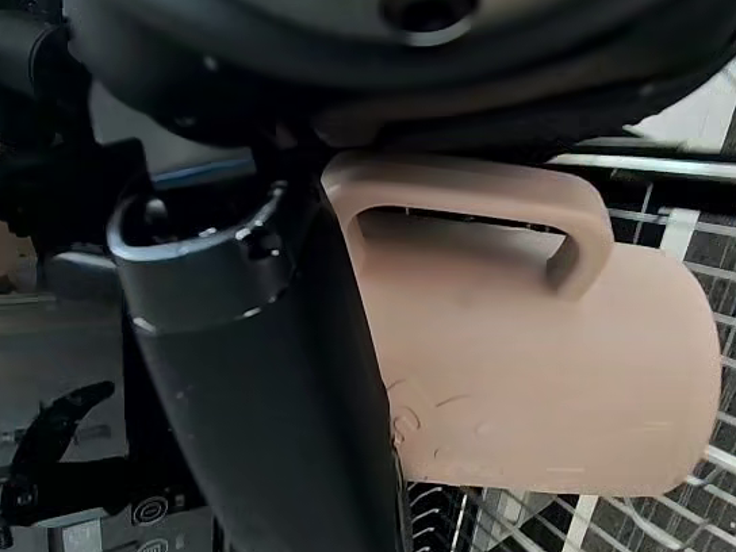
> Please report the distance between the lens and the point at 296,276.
4.8cm.
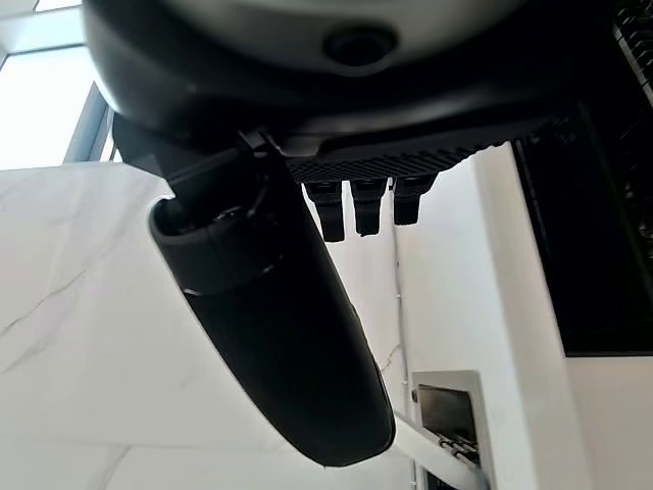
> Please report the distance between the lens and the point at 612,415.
23.3cm.
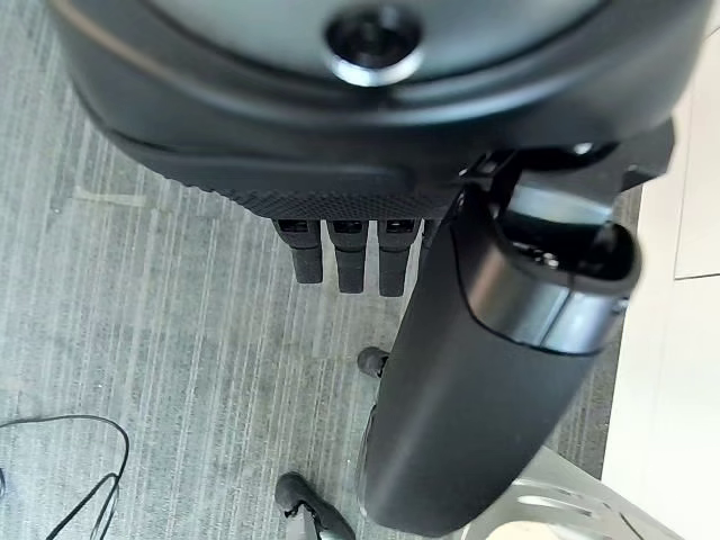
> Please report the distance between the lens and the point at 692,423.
49.9cm.
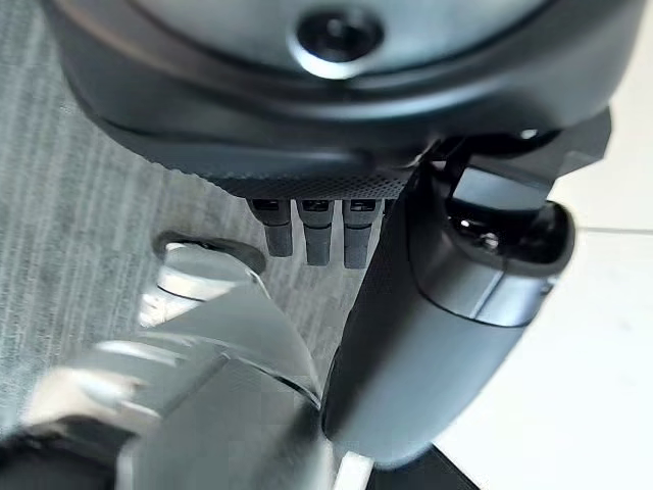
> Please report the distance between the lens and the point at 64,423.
8.6cm.
